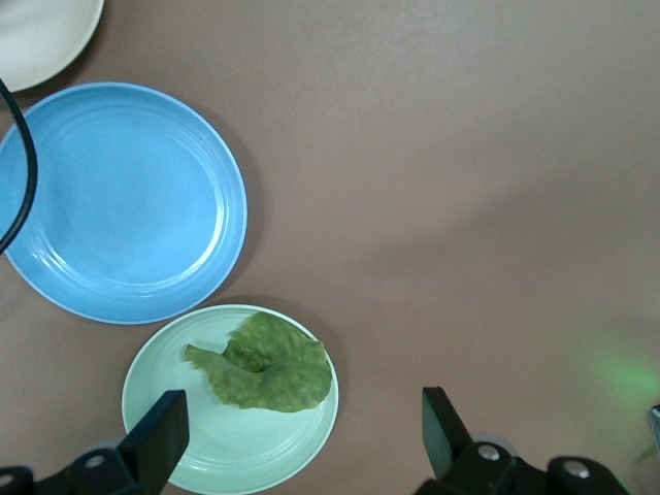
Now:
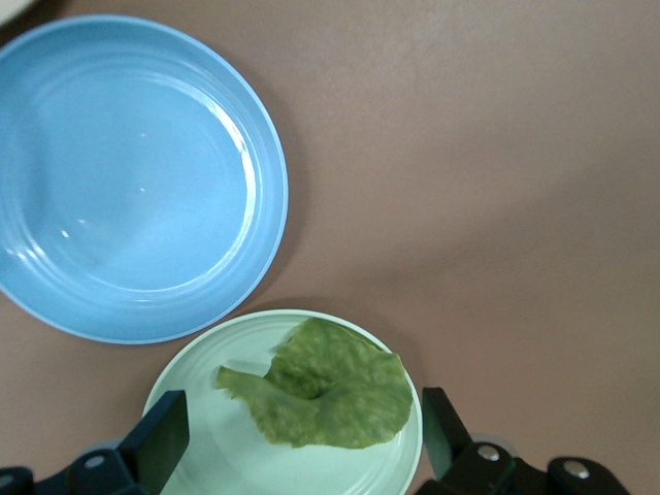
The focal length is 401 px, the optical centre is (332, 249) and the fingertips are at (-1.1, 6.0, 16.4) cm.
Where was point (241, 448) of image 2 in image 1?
[200, 407]
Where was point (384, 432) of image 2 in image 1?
[310, 401]
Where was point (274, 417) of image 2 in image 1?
[227, 384]
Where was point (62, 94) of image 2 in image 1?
[78, 133]
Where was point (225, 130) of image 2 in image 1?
[201, 167]
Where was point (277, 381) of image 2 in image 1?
[231, 357]
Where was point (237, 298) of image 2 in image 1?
[204, 293]
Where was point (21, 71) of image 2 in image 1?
[48, 117]
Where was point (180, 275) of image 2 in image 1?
[163, 274]
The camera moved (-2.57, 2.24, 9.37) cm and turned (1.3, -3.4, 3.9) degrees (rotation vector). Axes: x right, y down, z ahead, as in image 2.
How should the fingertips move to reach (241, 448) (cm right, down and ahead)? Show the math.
Match in image 1: (200, 407)
Lens distortion: small
Corrected for the turn = (200, 407) rotated by (-1.3, 3.4, -3.9) degrees = (236, 423)
Shift in y = 423 − 448 = -25 px
Pixels from centre = 423 − 249 = 174 px
Depth = (focal length × move down − pixels from centre × move ahead) / shift = (401 × 2.24 − 174 × 9.37) / (-25) = (898.24 − 1630.38) / (-25) = -732.14 / (-25) = 29.3 cm
Right of the camera ≈ -6.7 cm
Down from the camera ≈ 14.7 cm
Offset = (right, down, depth) − fingertips = (-6.7, 14.7, 29.3) − (-1.1, 6.0, 16.4) = (-5.6, 8.7, 12.9) cm
Between the fingers? no
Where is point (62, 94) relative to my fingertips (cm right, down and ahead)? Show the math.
Match in image 1: (78, 133)
Lens distortion: small
Corrected for the turn = (78, 133) rotated by (-1.3, 3.4, -3.9) degrees = (105, 163)
Shift in y = 163 − 94 = 69 px
Pixels from centre = 163 − 249 = -86 px
Depth = (focal length × move down − pixels from centre × move ahead) / shift = (401 × 2.24 − (-86) × 9.37) / 69 = (898.24 − (-805.82)) / 69 = 1704.06 / 69 = 24.7 cm
Right of the camera ≈ -16.9 cm
Down from the camera ≈ -9.6 cm
Offset = (right, down, depth) − fingertips = (-16.9, -9.6, 24.7) − (-1.1, 6.0, 16.4) = (-15.8, -15.6, 8.3) cm
Between the fingers? no
